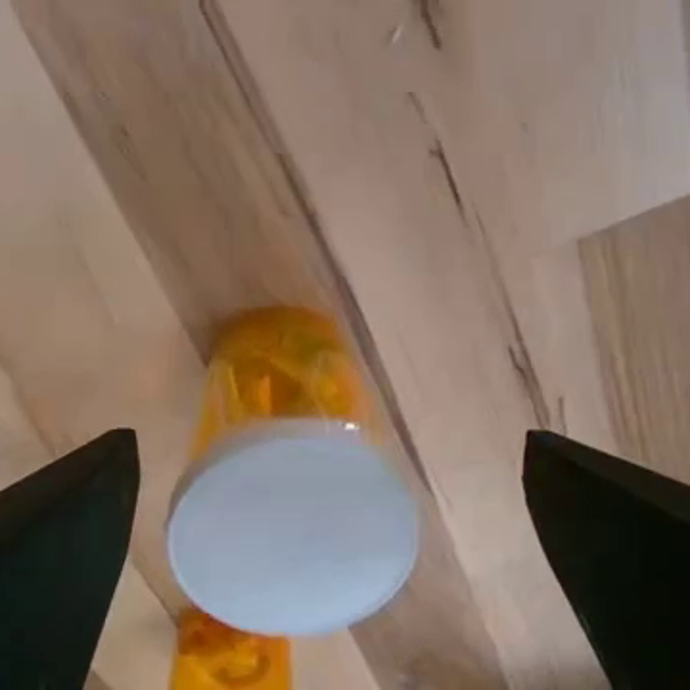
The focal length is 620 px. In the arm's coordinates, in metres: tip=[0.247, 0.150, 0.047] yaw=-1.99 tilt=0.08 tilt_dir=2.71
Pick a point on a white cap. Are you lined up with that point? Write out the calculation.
White cap: pixel (294, 524)
Where the gripper would land: (341, 453)
Error right in the picture ≈ -0.009 m
Error up in the picture ≈ -0.010 m
Picture right, in the arm's axes = (cos(yaw), sin(yaw)) = (cos(-1.99), sin(-1.99)) = (-0.407, -0.913)
Picture up, in the arm's axes = (-sin(yaw), cos(yaw)) = (0.913, -0.407)
Move = error right × picture right + error up × picture up = -0.009 × (-0.407, -0.913) + (-0.010) × (0.913, -0.407) = (-0.005, 0.012) m
Target = tip + move = (0.247, 0.150) + (-0.005, 0.012) = (0.242, 0.162) m
Distance to move = √((-0.005)² + 0.012²) = 0.013 m
Lined up (within 0.02 m)? 0.013 < 0.02, so yes
